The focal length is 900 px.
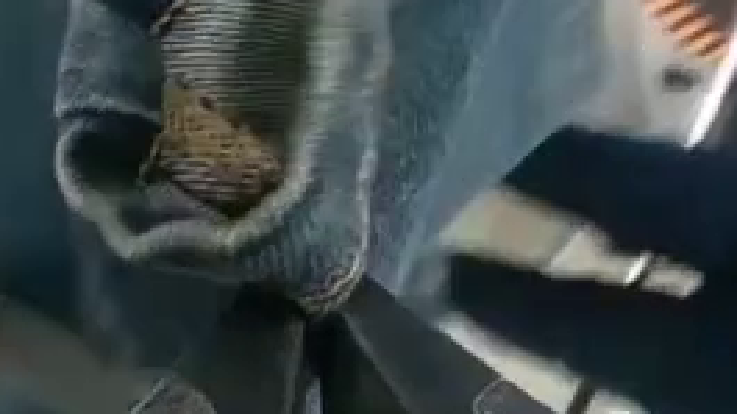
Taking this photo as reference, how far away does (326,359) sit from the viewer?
0.297ft

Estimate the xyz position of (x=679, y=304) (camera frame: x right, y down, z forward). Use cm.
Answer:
(34.4, 10.8, 109.1)

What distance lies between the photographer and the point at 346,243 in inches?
3.88

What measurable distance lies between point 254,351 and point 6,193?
27.3cm

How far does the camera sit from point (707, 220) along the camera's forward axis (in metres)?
1.058

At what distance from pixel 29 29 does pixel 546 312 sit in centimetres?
97.9

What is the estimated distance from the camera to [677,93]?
236.7cm

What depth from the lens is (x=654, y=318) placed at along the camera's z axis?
3.588 ft

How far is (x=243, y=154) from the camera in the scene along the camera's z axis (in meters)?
0.106

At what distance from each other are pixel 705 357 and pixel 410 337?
1017 millimetres

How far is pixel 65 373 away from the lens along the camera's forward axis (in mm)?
316

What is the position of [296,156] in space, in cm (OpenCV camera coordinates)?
(-0.9, -0.6, 10.4)

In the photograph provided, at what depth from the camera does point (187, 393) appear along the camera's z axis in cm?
7.1

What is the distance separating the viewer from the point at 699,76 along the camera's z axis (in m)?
2.445

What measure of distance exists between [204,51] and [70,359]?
0.240 m

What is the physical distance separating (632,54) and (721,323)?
1299mm

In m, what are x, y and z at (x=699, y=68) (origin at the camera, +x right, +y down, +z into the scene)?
(0.830, -0.360, 2.439)
